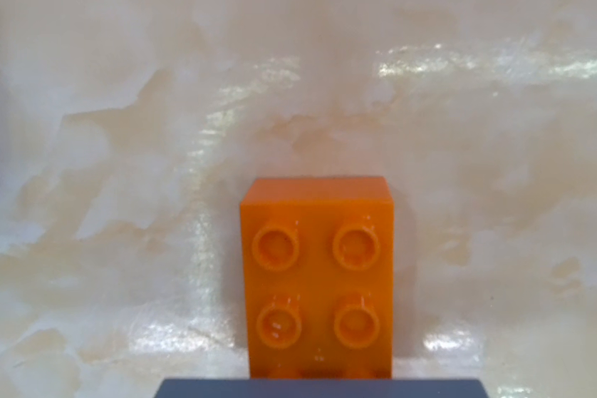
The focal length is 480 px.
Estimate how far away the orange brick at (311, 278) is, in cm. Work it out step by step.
Actual span ~ 3.1 cm
Opposite edges: (243, 279), (392, 277)
Span in pixels = sqrt((392 - 243)**2 + (279 - 277)**2) = 149 px
Distance from the camera = focal length * actual span / span in pixels = 480 * 3.1 / 149 = 10.0 cm
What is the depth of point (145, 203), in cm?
12.0
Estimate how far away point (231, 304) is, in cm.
12.5
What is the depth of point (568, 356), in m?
0.124
